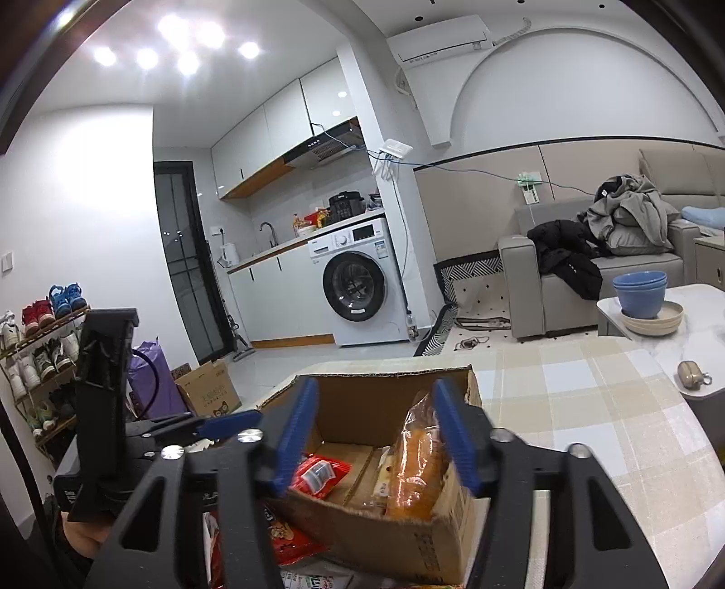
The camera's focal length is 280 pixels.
Q: Find the distance between point [388, 238] and the camera. A rough figure will do.
A: 2.1 m
Q: what is distance of point [163, 236] to the camera
A rough figure will do.
A: 2.5 m
Q: Where in the image can you see any box? (Use "can't see it" if it's out of view.)
A: [385, 535]
